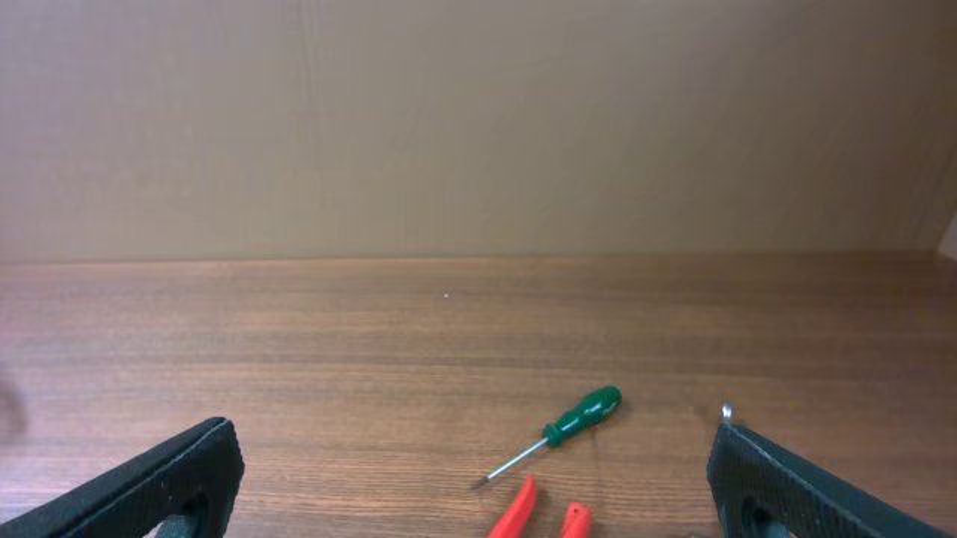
| left or right from the fingertips to the green screwdriver at x=595, y=408 | right |
| forward distance from the jaw tips along the gripper's pointing direction to the green screwdriver at x=595, y=408 | 208 mm |
